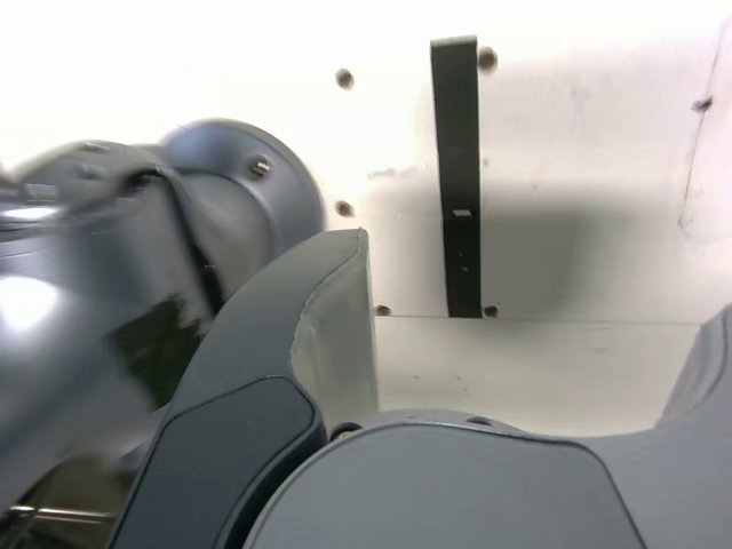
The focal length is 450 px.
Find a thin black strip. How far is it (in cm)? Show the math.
Location: (458, 172)
Endpoints: (453, 38), (459, 317)
Size in the image = sqrt((459 - 453)^2 + (317 - 38)^2) = 279 px
Physical size: about 14.9 cm
Distance = focal length * physical size / size in the image = 450 * 14.9 / 279 = 24.0 cm
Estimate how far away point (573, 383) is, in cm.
27.7
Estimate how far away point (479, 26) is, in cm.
18.6
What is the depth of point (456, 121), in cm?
20.8
